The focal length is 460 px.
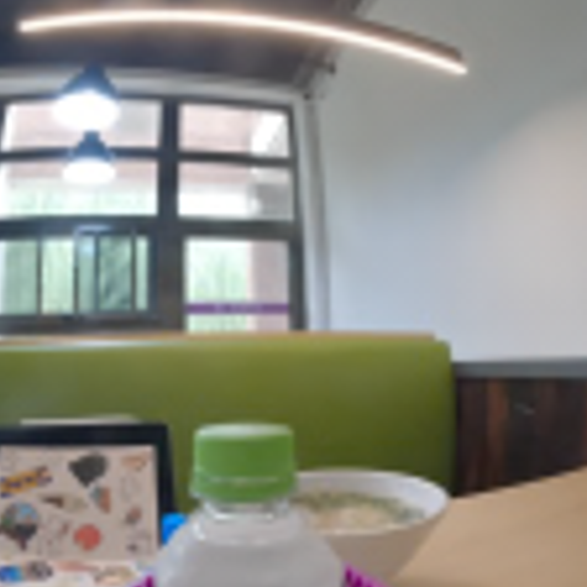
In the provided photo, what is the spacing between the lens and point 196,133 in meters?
3.34

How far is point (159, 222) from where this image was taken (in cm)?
309.4

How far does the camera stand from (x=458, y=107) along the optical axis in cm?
172.1

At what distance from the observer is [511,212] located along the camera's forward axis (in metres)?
1.47

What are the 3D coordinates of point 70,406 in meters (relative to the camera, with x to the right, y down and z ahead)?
(-0.538, 0.256, 0.993)

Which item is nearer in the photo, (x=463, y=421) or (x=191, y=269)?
(x=463, y=421)

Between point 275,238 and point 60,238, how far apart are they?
154.6cm

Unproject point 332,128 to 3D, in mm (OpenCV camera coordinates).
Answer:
(288, -1159, 3042)

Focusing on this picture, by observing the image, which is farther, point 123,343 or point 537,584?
point 123,343

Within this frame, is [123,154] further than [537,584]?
Yes

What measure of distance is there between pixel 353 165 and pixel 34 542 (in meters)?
2.67

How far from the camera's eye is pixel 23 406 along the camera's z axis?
0.96 metres

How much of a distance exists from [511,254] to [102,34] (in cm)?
290.9

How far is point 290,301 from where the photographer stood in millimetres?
3401

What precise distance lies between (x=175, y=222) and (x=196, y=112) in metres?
0.97

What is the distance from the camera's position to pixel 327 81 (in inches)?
121.49

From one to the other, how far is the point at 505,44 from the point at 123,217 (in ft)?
8.41

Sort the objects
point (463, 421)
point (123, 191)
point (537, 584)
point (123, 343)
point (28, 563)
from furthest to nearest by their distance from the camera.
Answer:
point (123, 191) > point (463, 421) > point (123, 343) > point (28, 563) > point (537, 584)

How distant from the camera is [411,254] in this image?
2.14 metres

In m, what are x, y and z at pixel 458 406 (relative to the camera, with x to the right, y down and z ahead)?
(0.509, 0.320, 1.306)

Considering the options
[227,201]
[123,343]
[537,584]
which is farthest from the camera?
[227,201]

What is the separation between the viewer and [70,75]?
2777 millimetres

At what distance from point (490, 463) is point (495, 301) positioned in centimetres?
64.1
